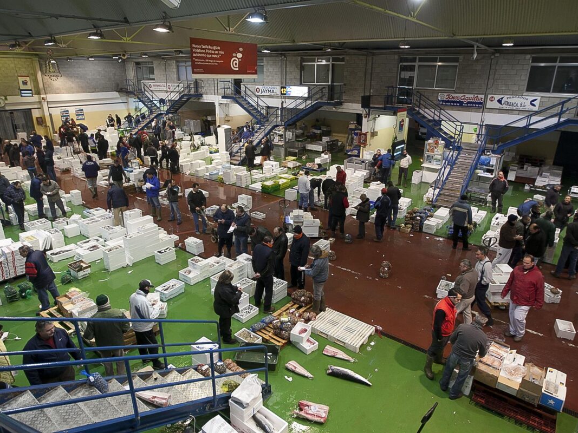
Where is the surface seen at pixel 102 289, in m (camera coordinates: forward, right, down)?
(8.89, -4.44, 1.73)

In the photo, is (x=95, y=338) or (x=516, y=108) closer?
(x=95, y=338)

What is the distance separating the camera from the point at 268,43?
17.7m

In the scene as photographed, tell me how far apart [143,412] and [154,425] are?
10.5 inches

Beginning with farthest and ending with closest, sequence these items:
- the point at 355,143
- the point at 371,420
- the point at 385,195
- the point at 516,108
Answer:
the point at 355,143, the point at 516,108, the point at 385,195, the point at 371,420

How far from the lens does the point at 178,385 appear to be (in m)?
4.85

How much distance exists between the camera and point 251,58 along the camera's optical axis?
11829mm

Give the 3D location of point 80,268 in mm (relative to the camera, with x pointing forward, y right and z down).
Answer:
(9254, -5154, 1291)

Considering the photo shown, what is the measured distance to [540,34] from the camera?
38.6ft

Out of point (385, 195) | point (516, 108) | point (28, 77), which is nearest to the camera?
point (385, 195)

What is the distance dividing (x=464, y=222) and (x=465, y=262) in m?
4.13

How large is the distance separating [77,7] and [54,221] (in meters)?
6.75

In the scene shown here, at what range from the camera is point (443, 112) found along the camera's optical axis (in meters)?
19.3

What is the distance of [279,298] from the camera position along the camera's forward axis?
8453 mm

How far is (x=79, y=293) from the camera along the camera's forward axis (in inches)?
322

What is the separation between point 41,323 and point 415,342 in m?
6.13

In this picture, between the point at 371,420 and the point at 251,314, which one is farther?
the point at 251,314

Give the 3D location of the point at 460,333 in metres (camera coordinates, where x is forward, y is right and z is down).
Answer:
(5.52, 2.52, 1.72)

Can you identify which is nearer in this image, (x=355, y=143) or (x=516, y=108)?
(x=516, y=108)

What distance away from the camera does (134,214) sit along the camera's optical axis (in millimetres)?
11512

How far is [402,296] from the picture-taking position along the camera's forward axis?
858 centimetres

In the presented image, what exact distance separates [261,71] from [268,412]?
24.7m

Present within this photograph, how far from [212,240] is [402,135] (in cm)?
1309
